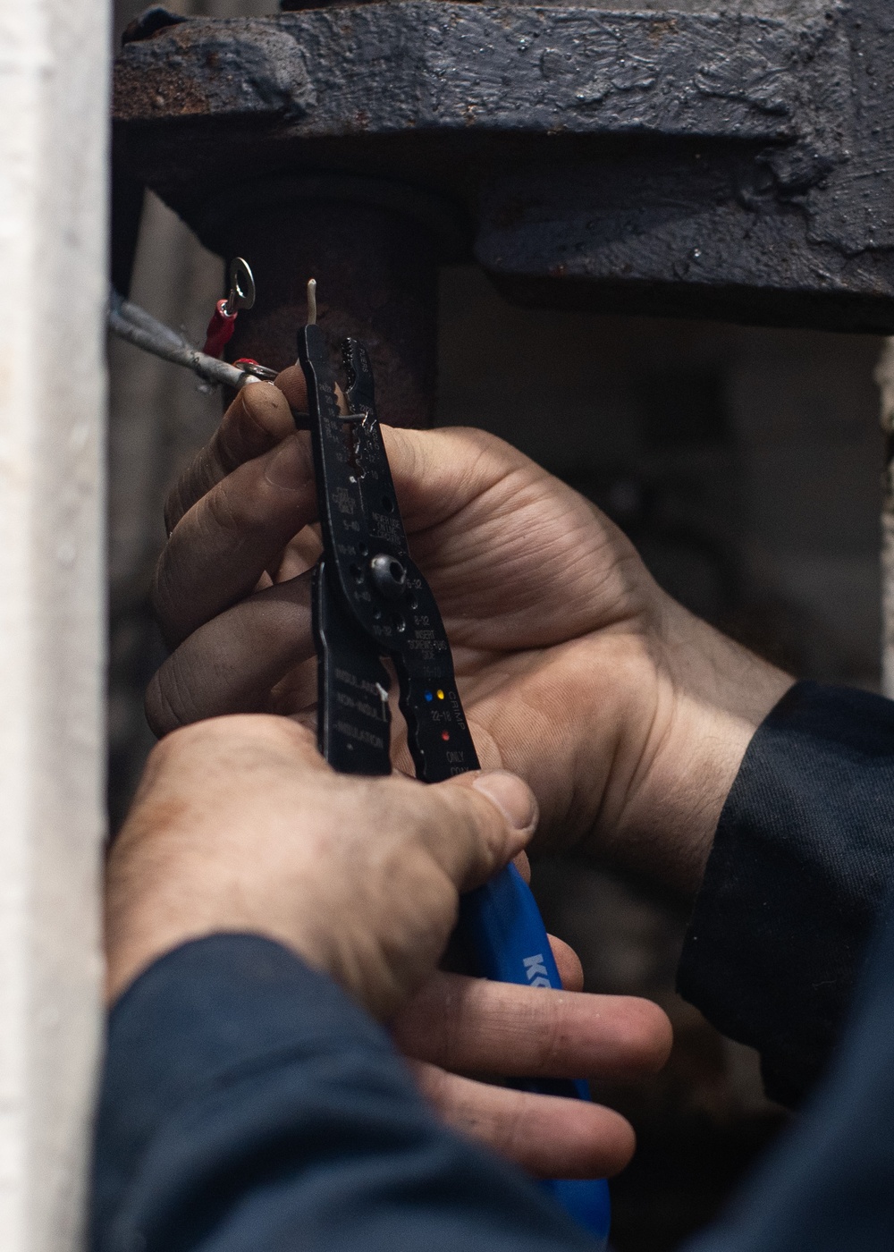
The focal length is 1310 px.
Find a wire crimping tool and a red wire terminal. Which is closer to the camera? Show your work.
Wire crimping tool: pixel (418, 656), depth ≈ 26.5 cm
Red wire terminal: pixel (230, 308), depth ≈ 29.3 cm
Depths: 26.5 < 29.3
Closer: wire crimping tool
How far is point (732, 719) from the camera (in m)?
0.352
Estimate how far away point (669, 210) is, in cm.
30.2
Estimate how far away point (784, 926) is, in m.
0.320
